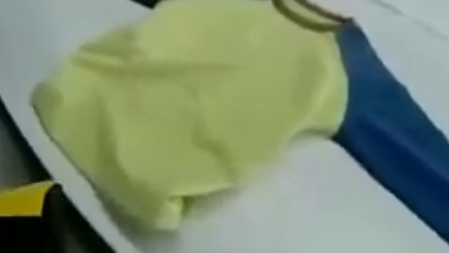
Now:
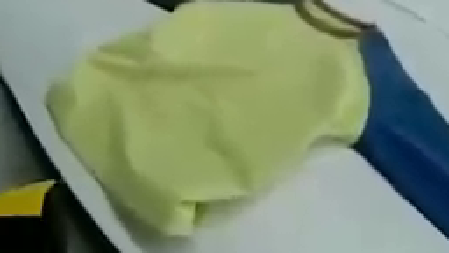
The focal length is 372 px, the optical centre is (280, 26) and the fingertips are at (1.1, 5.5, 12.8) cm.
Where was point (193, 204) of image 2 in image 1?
[180, 199]
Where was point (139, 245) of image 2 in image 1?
[128, 238]
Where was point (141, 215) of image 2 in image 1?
[130, 210]
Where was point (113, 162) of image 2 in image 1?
[101, 160]
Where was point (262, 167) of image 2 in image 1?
[246, 162]
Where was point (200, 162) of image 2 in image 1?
[188, 159]
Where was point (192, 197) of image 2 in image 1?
[179, 192]
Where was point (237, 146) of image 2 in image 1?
[222, 142]
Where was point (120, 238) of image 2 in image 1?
[109, 232]
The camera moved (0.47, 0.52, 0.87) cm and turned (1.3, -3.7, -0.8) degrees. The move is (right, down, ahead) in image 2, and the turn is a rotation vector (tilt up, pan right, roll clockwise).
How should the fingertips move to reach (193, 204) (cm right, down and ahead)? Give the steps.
Match in image 1: (180, 199)
Lens distortion: too large to triangulate
Depth ≈ 27.8 cm
Right of the camera ≈ -7.2 cm
Down from the camera ≈ 14.8 cm
From the fingertips = (right, down, depth) − fingertips = (-7.2, 14.8, 27.8) − (1.1, 5.5, 12.8) = (-8.3, 9.3, 15.0) cm
Between the fingers? no
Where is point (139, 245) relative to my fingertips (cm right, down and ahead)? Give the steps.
Match in image 1: (128, 238)
Lens distortion: too large to triangulate
Depth ≈ 26.1 cm
Right of the camera ≈ -12.0 cm
Down from the camera ≈ 18.6 cm
From the fingertips = (right, down, depth) − fingertips = (-12.0, 18.6, 26.1) − (1.1, 5.5, 12.8) = (-13.1, 13.1, 13.3) cm
Between the fingers? no
